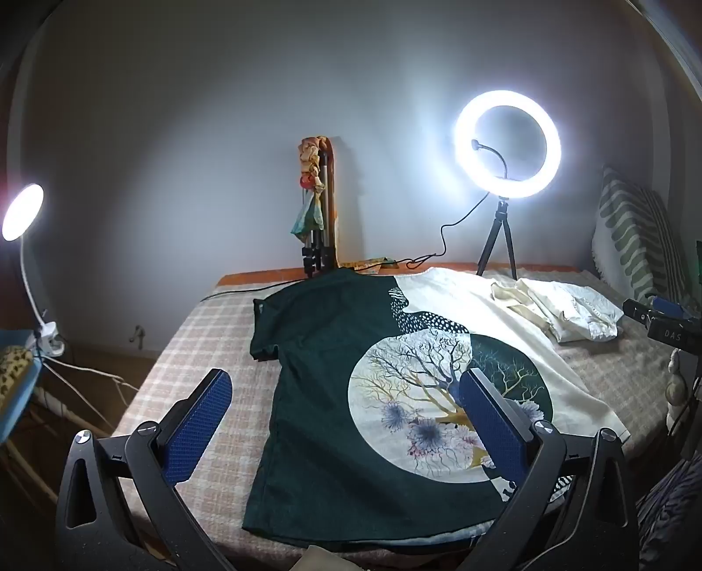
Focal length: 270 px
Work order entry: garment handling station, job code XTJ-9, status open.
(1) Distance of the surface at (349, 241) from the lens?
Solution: 66.4 cm or so.
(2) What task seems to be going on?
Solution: It looks like the gripper is being used to handle or fold a garment that is laid out flat.
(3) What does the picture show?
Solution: A dark green and white short-sleeved top with a tree design lies on a checked cloth between two gripper jaws, with a lit ring light behind it.
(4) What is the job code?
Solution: The job code is XTJ-9.
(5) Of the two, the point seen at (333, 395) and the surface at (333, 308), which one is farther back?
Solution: The surface at (333, 308), by depth.
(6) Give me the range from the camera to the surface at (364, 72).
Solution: Its depth is about 46.8 cm.
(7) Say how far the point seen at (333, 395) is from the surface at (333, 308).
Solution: roughly 20.1 cm
